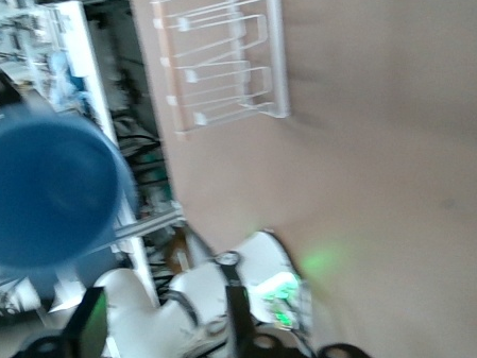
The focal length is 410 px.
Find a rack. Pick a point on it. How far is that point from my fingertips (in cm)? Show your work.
Where the fingertips would meet: pixel (164, 306), depth: about 16.4 cm
Rack: pixel (221, 35), depth: about 85.9 cm
Forward = object depth - fingertip depth = 85.9 - 16.4 = 69.5 cm
Right of the fingertips: about 7.3 cm
Down from the fingertips: about -31.3 cm
Straight-line distance = sqrt(forward^2 + right^2 + down^2) = sqrt(69.5^2 + 7.3^2 + (-31.3)^2) = 76.6 cm
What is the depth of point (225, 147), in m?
1.03
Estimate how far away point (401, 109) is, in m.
0.51
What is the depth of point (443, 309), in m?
0.54
